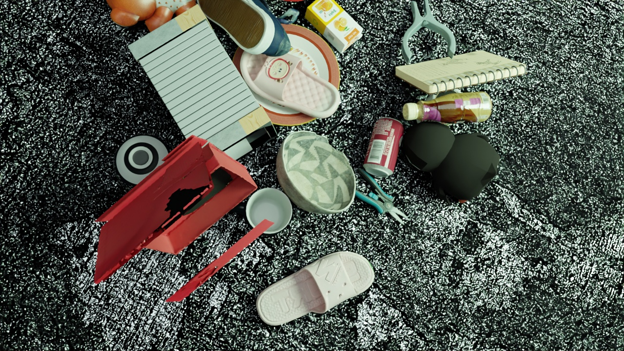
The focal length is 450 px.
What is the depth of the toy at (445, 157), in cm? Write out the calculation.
Endpoints: (414, 125), (479, 194)
True size: about 19.2 cm
Size in pixels = sqrt((479 - 414)^2 + (194 - 125)^2) = 95 px
Depth = focal length * true size / size in pixels = 450 * 19.2 / 95 = 90.9 cm
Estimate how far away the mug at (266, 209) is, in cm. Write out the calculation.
Endpoints: (250, 195), (286, 226)
True size: about 9.0 cm
Size in pixels = sqrt((286 - 250)^2 + (226 - 195)^2) = 48 px
Depth = focal length * true size / size in pixels = 450 * 9.0 / 48 = 84.4 cm
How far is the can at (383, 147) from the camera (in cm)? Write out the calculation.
Endpoints: (390, 118), (376, 177)
True size: about 12.8 cm
Size in pixels = sqrt((390 - 376)^2 + (177 - 118)^2) = 61 px
Depth = focal length * true size / size in pixels = 450 * 12.8 / 61 = 94.4 cm
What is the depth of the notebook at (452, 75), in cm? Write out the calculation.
Endpoints: (406, 81), (515, 61)
True size: about 23.5 cm
Size in pixels = sqrt((515 - 406)^2 + (81 - 61)^2) = 111 px
Depth = focal length * true size / size in pixels = 450 * 23.5 / 111 = 95.3 cm
